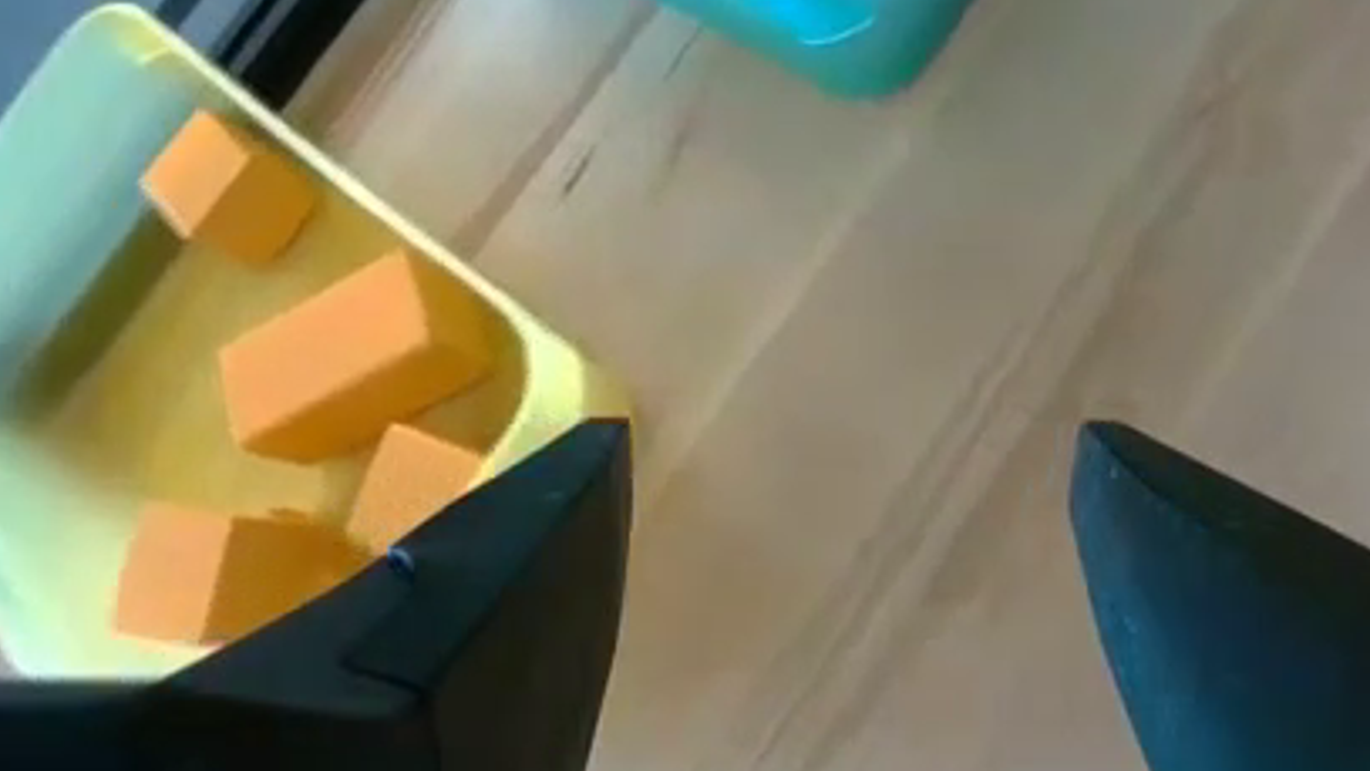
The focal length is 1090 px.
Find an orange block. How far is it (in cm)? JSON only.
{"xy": [230, 193], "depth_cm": 30.0}
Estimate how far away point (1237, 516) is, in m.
0.083
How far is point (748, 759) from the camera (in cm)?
23.8
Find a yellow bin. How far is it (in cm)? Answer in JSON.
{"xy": [28, 409], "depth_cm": 32.3}
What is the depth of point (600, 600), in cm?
9.1
